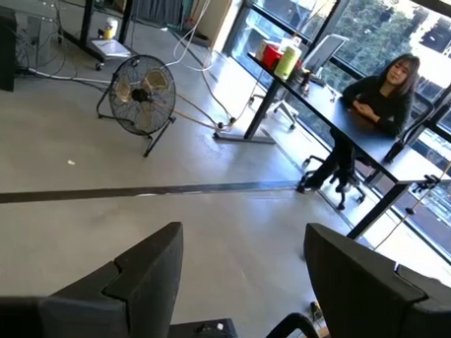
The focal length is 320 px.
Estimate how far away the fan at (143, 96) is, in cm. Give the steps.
True size ~ 53.1 cm
Edge pixels: (122, 125), (166, 67)
Apparent size = sqrt((166 - 122)**2 + (125 - 67)**2) = 73 px
Depth = focal length * true size / apparent size = 320 * 53.1 / 73 = 232.8 cm
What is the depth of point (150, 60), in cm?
213.2
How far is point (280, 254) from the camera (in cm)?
205.7
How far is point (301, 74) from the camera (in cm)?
241.4
